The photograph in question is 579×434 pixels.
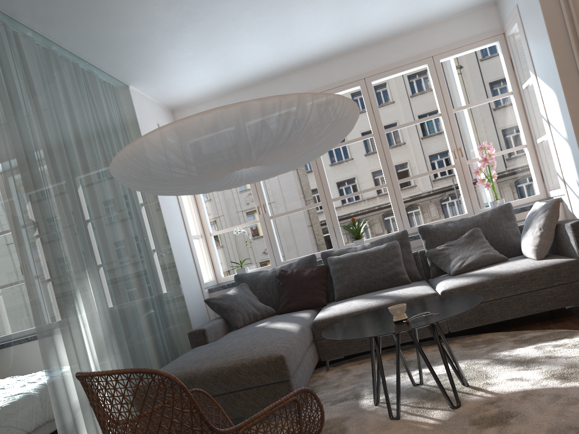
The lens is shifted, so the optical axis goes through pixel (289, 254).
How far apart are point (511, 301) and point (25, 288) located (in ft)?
10.0

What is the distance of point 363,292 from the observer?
4.29 meters

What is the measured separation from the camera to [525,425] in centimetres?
203

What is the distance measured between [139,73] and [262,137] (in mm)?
2494

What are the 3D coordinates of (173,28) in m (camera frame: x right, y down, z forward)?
(-0.86, -1.69, 3.74)

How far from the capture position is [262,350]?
9.69ft

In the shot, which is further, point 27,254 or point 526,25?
point 526,25

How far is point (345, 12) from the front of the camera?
4.21m

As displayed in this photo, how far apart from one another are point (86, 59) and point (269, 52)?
1619 millimetres

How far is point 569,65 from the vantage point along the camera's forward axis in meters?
3.88

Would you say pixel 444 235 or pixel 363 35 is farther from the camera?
pixel 363 35

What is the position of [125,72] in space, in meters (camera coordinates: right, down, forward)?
(-1.39, -1.55, 4.24)

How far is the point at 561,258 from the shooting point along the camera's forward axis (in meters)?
3.50

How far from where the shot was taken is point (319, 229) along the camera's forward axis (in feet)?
200

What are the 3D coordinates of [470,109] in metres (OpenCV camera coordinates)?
(18.63, -14.88, 51.40)

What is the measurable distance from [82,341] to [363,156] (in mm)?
58408

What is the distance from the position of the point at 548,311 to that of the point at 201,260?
1318 inches

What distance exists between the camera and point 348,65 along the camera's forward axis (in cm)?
511

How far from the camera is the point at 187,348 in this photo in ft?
14.1

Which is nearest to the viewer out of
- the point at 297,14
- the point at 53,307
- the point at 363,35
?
the point at 53,307

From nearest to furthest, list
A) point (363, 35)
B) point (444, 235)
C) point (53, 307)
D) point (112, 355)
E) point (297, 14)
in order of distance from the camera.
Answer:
point (53, 307)
point (112, 355)
point (297, 14)
point (444, 235)
point (363, 35)

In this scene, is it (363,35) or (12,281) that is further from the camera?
(363,35)

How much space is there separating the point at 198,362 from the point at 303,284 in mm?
1576
